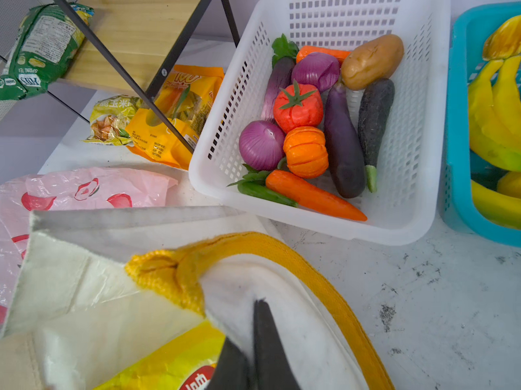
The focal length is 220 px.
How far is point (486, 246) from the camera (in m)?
0.259
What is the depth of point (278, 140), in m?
0.320
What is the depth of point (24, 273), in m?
0.125
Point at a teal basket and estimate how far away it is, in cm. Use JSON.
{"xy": [482, 19], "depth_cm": 25.2}
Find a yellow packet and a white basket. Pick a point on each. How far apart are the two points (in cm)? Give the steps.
Yellow packet: at (185, 99), depth: about 36.3 cm
White basket: at (328, 23), depth: about 37.6 cm
Gap in the image plane: about 27.4 cm
Depth gap = 37.6 - 36.3 = 1.3 cm
Straight-line distance = sqrt(gap in the image plane^2 + depth gap^2) = sqrt(27.4^2 + 1.3^2) = 27.4 cm
